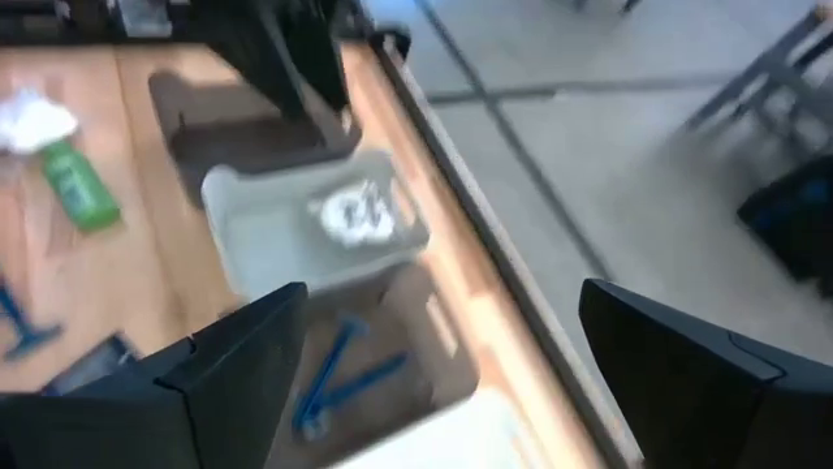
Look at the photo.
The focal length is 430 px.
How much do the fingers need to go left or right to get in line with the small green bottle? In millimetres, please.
About 317 mm to the left, I think.
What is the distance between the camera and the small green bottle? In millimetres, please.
The depth is 393 mm.
